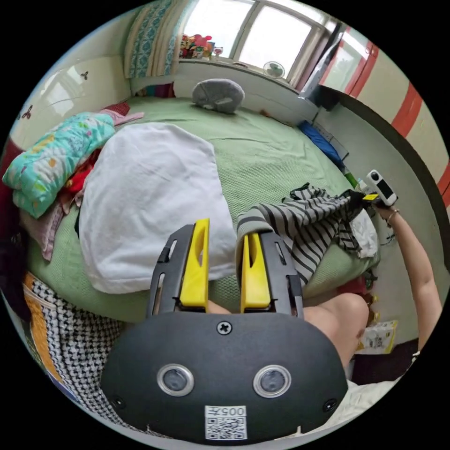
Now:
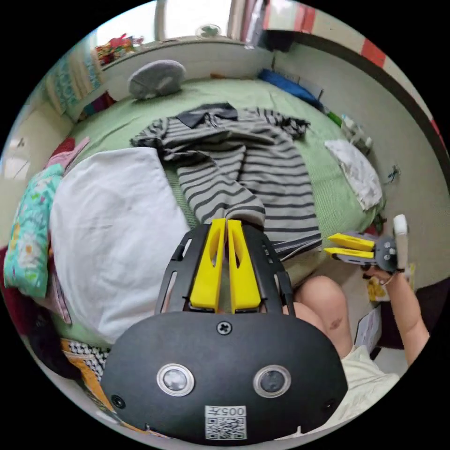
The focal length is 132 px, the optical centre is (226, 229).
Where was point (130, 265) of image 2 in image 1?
[174, 216]
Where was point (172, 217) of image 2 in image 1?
[219, 199]
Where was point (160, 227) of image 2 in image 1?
[209, 201]
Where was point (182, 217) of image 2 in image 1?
[226, 203]
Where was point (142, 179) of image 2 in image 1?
[201, 164]
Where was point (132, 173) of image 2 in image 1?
[195, 155]
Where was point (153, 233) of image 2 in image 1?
[203, 203]
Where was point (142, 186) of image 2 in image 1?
[200, 168]
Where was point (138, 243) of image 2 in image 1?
[188, 204]
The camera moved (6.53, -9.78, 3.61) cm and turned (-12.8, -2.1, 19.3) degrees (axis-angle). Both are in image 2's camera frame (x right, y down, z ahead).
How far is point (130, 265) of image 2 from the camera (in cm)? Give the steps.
Match in image 1: (174, 216)
Lens distortion: too large to triangulate
Depth by eye: about 17.9 cm
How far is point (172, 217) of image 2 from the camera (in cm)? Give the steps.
Match in image 1: (219, 199)
Lens distortion: small
Without the rotation = (219, 199) rotated by (12.8, 2.1, -19.3) degrees = (208, 170)
Parallax in y = 170 - 217 = -47 px
Pixels from centre = 170 - 229 = -59 px
Depth = (focal length * move down - pixels from centre * move ahead) / parallax = (132 * (-9.78) - (-59) * 3.61) / (-47) = (-1290.96 - (-212.99)) / (-47) = -1077.97 / (-47) = 22.9 cm
